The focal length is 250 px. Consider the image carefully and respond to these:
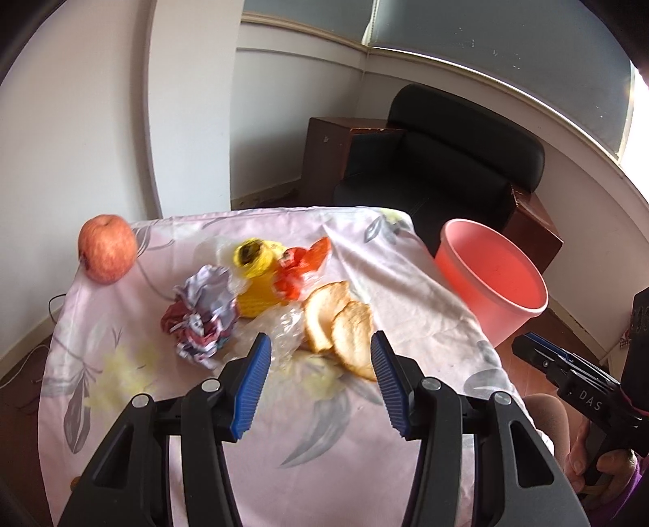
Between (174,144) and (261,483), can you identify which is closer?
(261,483)

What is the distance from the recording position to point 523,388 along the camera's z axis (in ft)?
2.286

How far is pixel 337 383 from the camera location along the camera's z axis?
0.666 feet

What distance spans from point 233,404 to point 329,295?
0.172 m

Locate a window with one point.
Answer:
(506, 32)

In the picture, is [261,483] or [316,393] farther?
[316,393]

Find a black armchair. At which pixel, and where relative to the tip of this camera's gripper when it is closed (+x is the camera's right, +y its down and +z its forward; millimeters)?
(441, 161), offset (534, -539, 812)

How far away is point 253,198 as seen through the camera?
1.236 metres

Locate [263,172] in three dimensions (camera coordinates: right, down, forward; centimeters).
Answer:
(-30.5, -53.4, 120.8)

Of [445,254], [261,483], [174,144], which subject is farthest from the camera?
[174,144]

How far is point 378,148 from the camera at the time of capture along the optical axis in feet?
2.914

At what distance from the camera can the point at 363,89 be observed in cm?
126.0

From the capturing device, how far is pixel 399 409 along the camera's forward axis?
7.2 cm

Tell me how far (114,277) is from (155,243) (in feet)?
0.267

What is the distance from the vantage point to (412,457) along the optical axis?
155 millimetres

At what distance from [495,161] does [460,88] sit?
455 mm

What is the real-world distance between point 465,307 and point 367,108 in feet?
5.038

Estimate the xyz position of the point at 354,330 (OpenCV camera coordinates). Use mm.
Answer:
(31, 53, 237)

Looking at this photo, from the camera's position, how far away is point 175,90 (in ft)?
1.502
